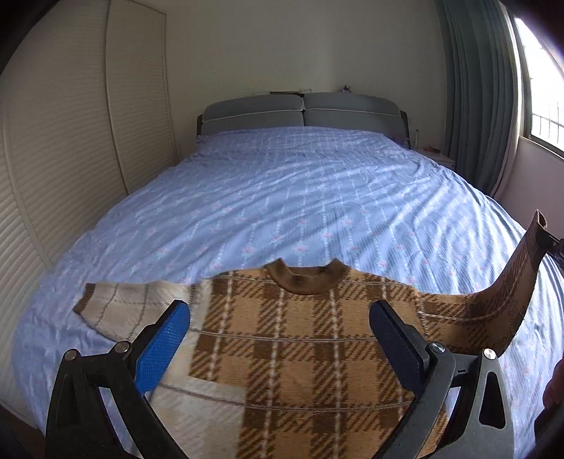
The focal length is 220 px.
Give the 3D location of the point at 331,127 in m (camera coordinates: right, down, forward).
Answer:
(0.417, -0.901, 1.541)

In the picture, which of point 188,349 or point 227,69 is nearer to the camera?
point 188,349

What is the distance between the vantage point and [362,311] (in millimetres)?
293

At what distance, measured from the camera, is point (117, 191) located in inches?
51.21

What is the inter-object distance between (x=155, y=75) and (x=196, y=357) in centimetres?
242.2

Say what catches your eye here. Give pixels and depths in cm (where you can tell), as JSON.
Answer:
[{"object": "small brown plaid sweater", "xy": [296, 339], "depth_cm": 27.1}, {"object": "small nightstand", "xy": [437, 161]}, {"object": "blue bed", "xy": [300, 198], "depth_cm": 60.1}, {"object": "grey headboard", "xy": [300, 111], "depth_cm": 159.2}]

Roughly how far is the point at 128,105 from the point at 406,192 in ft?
6.623

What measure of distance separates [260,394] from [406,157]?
1394 millimetres

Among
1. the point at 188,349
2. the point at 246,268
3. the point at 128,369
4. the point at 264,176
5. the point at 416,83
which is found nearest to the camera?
the point at 128,369

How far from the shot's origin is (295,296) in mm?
329

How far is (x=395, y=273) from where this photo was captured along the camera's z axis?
0.351 metres

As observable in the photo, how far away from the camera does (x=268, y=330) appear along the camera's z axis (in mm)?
285

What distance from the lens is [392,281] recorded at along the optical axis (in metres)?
0.321

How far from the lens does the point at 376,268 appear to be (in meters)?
0.365

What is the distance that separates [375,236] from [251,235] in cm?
26.6

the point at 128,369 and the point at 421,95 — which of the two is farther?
the point at 421,95

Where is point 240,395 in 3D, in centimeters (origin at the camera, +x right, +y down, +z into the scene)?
(-4.8, 19.1, 21.5)

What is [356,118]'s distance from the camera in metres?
1.513
